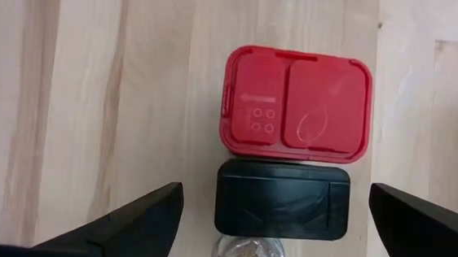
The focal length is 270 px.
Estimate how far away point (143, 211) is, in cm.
7.7
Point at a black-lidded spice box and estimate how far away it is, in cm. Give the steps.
Pixel: (284, 199)
Edge pixels: (216, 195), (348, 204)
Size in the image = sqrt((348 - 216)**2 + (204 - 195)**2) = 132 px
True size ~ 5.6 cm
Depth = focal length * true size / size in the image = 270 * 5.6 / 132 = 11.5 cm
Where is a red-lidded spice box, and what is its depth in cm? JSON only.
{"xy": [297, 102], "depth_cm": 11.3}
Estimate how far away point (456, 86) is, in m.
0.204
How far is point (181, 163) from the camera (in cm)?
18.7
